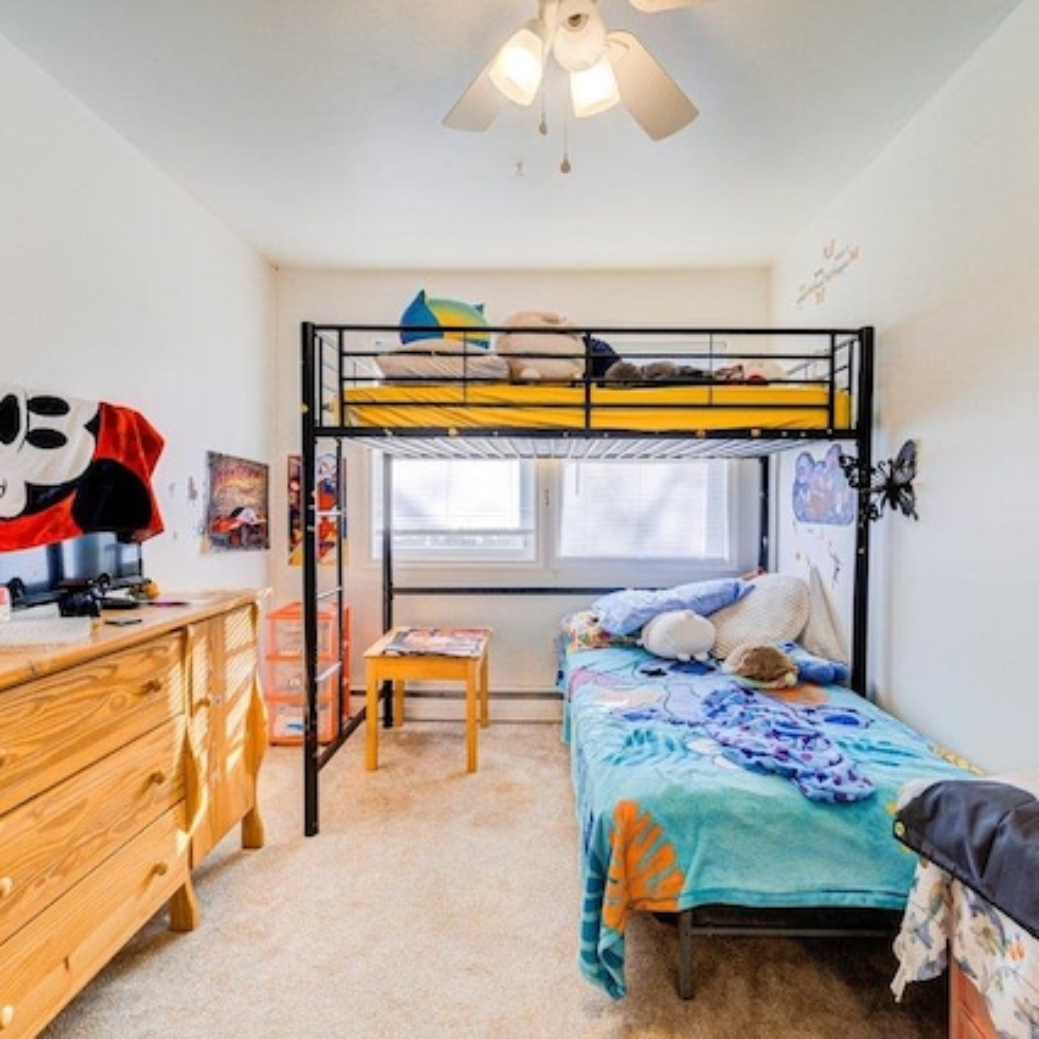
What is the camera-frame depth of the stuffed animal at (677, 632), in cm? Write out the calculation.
Edge pixels: (639, 637), (716, 637)
True size parallel to the image plane ≈ 38.9 cm
Size in the image = 716 - 639 = 77 px
Focal length ≈ 590 px
Distance from the camera = focal length × true size / size in the image = 590 × 38.9 / 77 = 298.1 cm
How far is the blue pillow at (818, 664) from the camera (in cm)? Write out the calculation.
Edge pixels: (780, 647), (848, 676)
True size parallel to the image plane ≈ 33.2 cm
Size in the image = √((848 - 780)² + (676 - 647)²) = 74 px
Distance from the camera = focal length × true size / size in the image = 590 × 33.2 / 74 = 264.7 cm
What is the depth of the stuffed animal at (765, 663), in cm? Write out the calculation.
Edge pixels: (723, 667), (797, 667)
True size parallel to the image plane ≈ 32.9 cm
Size in the image = 797 - 723 = 74 px
Distance from the camera = focal length × true size / size in the image = 590 × 32.9 / 74 = 262.3 cm
